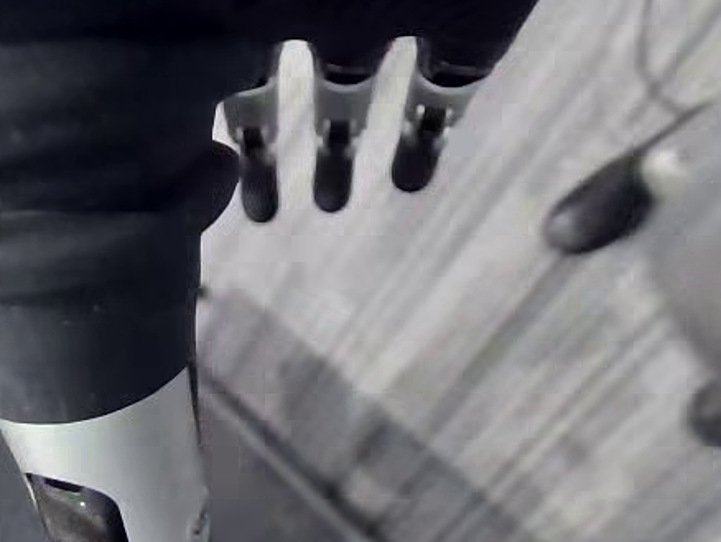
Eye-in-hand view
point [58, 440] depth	2.4 inches.
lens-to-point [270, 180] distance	6.3 inches.
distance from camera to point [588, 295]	23.5 inches.
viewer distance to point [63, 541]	2.8 inches.
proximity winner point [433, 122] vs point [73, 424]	Point [73, 424].
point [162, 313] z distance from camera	2.3 inches.
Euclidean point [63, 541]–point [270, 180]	4.5 inches.
